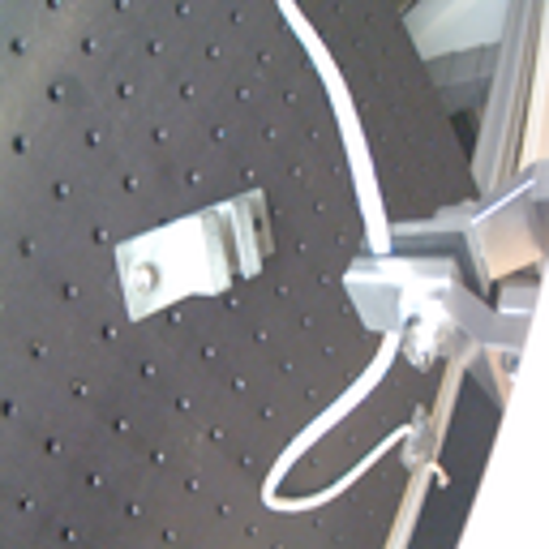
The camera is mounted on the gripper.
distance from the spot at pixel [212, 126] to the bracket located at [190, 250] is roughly 5.7 cm
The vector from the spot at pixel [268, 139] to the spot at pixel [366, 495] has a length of 21.1 cm.
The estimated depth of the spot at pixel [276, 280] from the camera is 26.8 cm.
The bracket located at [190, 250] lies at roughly 21.9 cm from the camera.
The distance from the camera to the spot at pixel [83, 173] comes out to 19.9 cm.
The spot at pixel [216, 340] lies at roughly 24.4 cm from the camera.
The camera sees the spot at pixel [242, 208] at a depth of 22.3 cm.
